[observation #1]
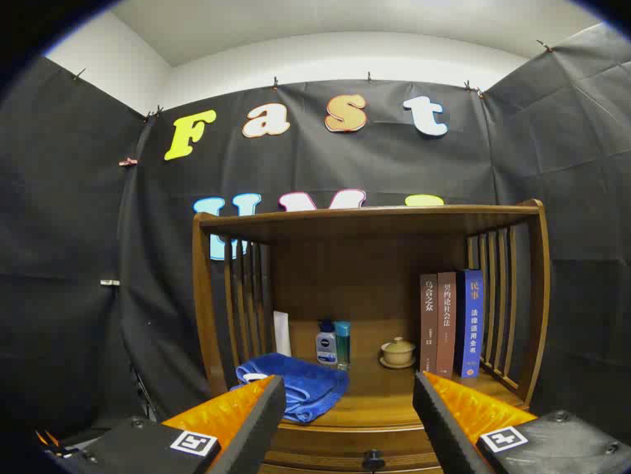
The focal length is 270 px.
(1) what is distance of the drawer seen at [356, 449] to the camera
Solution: 308mm
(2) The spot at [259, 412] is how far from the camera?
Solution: 91mm
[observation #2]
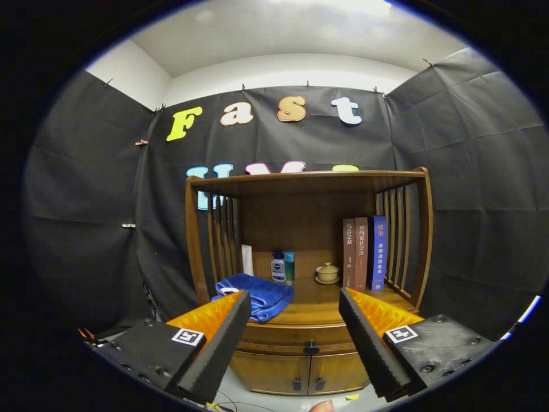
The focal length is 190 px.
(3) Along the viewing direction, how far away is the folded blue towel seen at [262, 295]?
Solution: 423mm
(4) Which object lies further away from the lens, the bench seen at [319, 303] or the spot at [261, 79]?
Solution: The spot at [261, 79]
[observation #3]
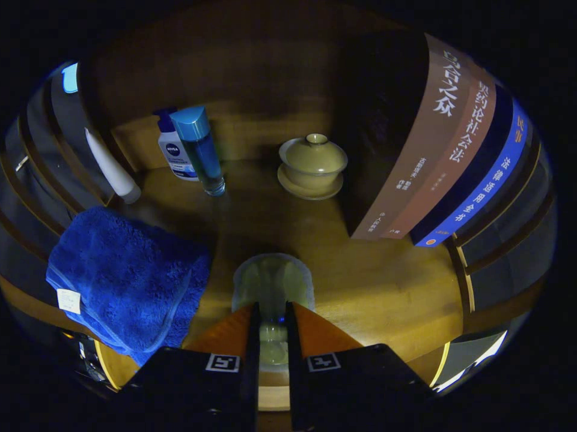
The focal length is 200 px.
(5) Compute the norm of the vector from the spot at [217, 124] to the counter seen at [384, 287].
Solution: 315mm
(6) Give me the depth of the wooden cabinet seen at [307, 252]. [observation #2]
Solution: 683mm
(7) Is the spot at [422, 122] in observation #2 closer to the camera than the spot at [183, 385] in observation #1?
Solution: Yes
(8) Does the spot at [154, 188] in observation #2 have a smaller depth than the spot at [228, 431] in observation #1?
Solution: No
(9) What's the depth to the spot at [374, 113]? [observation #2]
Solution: 1081mm
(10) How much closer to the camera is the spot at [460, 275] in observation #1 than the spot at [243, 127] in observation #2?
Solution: 663mm
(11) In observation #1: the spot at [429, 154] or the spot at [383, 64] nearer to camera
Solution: The spot at [429, 154]
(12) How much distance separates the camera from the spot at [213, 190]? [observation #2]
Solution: 485mm
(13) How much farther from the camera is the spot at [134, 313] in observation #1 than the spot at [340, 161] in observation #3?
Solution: 883mm
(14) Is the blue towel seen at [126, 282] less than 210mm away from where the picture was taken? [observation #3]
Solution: Yes
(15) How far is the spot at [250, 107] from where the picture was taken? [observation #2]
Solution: 1184mm
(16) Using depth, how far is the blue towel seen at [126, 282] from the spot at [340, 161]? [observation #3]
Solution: 258mm
